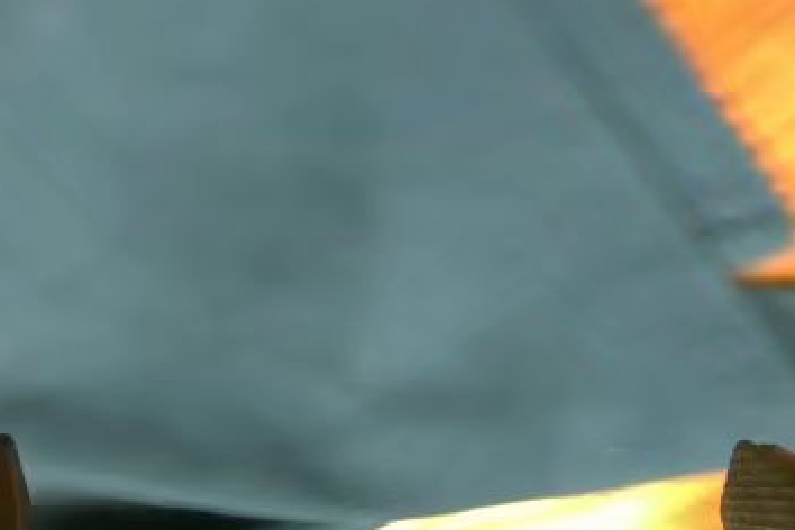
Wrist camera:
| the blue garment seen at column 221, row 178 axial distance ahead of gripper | 12.9 cm |
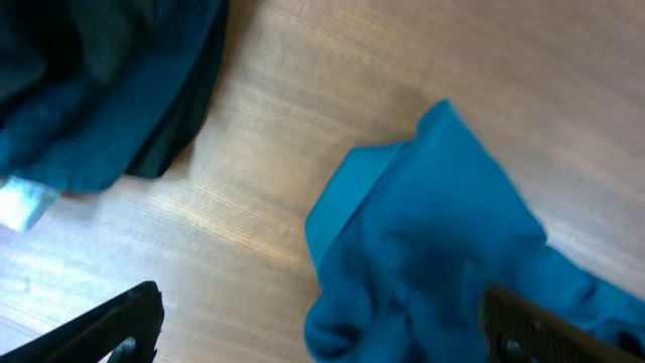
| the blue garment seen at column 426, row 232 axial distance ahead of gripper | 18.2 cm |
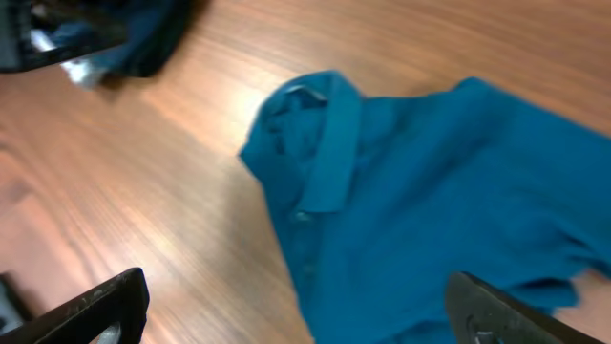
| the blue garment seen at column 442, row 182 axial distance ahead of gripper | 19.8 cm |
